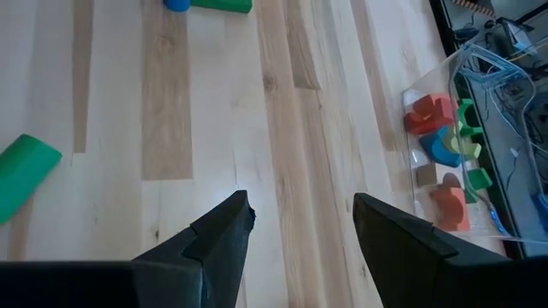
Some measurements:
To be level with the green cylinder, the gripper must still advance 8.9 centimetres.
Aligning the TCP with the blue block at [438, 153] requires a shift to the right.
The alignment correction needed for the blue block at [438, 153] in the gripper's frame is 23.4 centimetres to the right and 8.9 centimetres down.
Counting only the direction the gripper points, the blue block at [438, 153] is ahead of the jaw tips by 30.1 centimetres.
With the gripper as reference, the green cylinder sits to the left.
